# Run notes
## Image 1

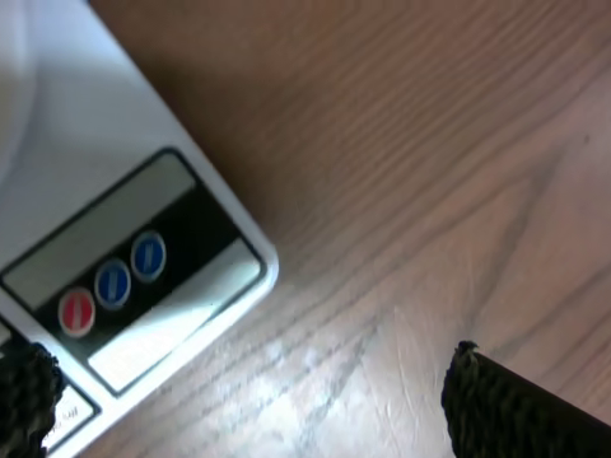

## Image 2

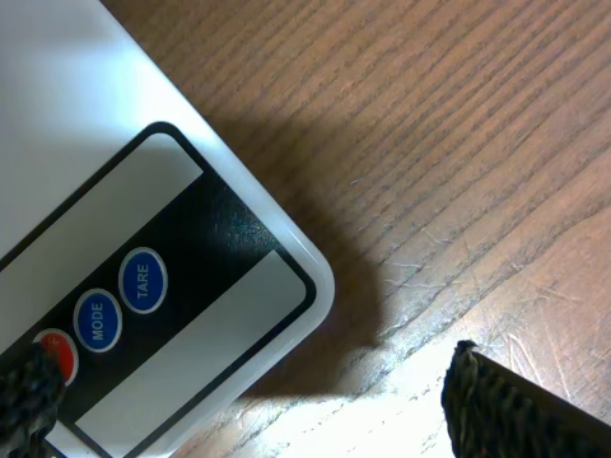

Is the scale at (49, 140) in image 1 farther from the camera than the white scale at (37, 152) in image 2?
Yes.
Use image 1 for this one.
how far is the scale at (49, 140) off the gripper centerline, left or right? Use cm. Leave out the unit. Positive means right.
-6.1
